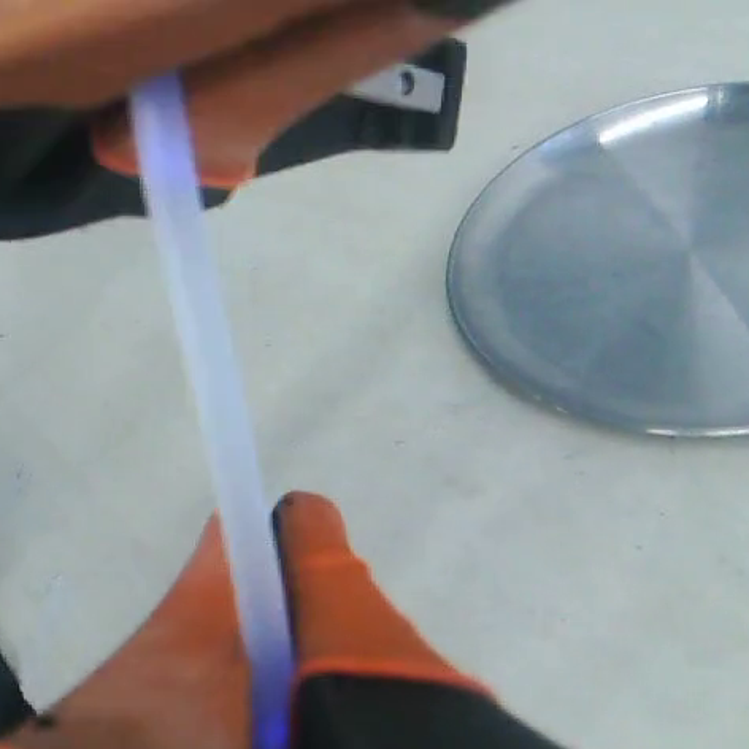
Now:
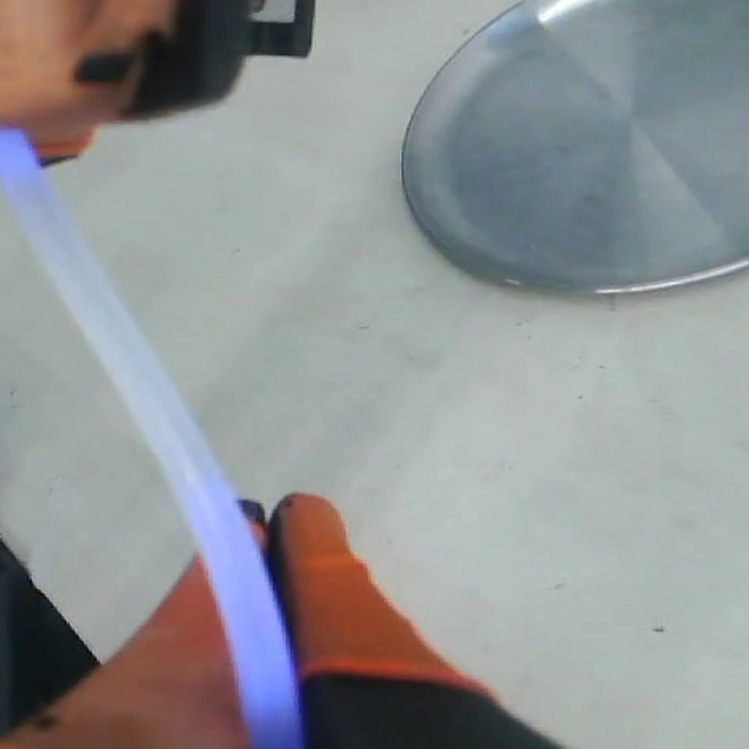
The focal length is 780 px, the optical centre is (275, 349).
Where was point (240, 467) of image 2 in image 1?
hidden
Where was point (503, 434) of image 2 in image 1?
[551, 580]
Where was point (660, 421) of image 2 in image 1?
[728, 585]
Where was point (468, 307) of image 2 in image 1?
[514, 432]
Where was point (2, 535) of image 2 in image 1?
out of view
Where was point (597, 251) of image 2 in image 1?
[655, 387]
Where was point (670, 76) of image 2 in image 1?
[732, 210]
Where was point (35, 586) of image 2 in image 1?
[23, 697]
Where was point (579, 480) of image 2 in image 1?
[637, 643]
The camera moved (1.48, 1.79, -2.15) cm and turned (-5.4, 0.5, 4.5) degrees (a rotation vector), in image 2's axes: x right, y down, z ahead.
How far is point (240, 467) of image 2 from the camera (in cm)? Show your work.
In image 1: hidden, so can't triangulate
Estimated depth ≈ 43.9 cm
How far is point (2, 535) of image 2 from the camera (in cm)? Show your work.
In image 1: out of view, so can't triangulate
Estimated depth ≈ 49.7 cm
